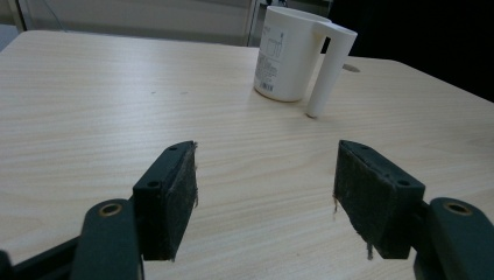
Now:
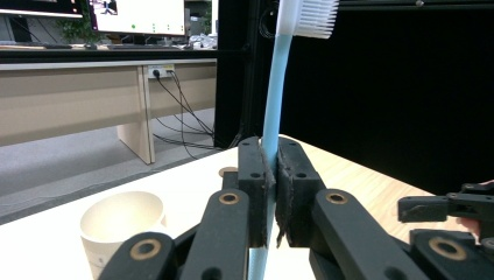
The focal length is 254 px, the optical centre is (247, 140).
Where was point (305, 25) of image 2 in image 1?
out of view
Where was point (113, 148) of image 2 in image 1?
hidden
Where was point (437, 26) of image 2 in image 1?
out of view
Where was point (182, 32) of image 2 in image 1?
out of view
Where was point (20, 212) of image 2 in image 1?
hidden
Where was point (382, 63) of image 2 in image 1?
out of view
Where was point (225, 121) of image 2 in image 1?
hidden
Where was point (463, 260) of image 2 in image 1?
on the gripper
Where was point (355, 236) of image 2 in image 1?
on the gripper
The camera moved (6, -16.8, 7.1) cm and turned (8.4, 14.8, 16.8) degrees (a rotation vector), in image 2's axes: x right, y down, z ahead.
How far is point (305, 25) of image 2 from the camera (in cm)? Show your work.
In image 1: out of view, so can't triangulate
Depth ≈ 9.1 cm
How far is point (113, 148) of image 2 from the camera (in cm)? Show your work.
In image 1: hidden, so can't triangulate
Depth ≈ 201.4 cm
